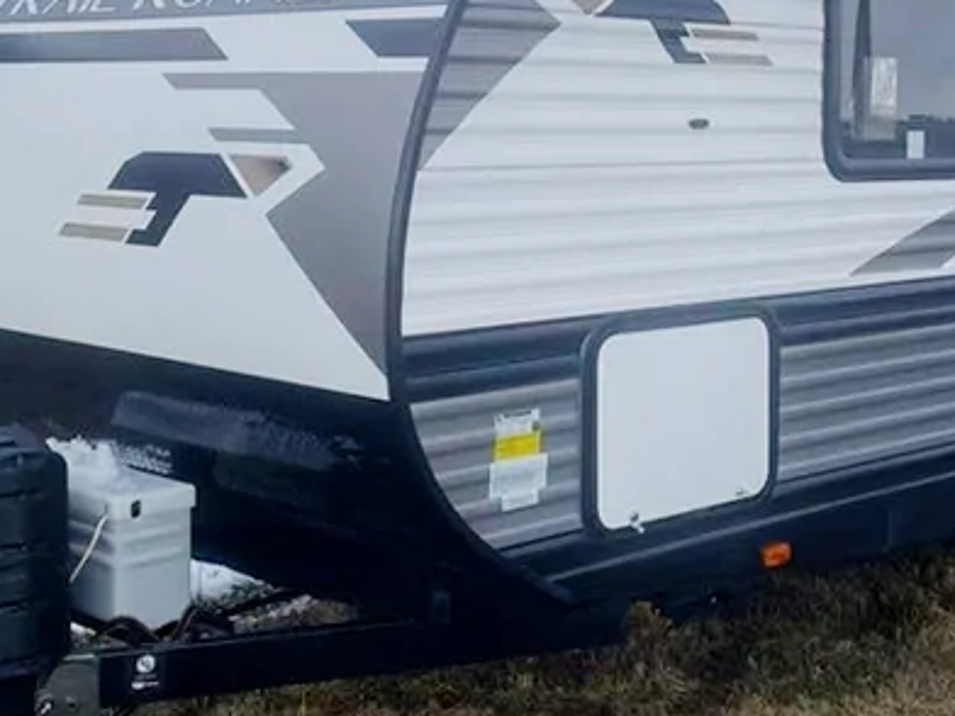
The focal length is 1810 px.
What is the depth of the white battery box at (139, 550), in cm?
399.0
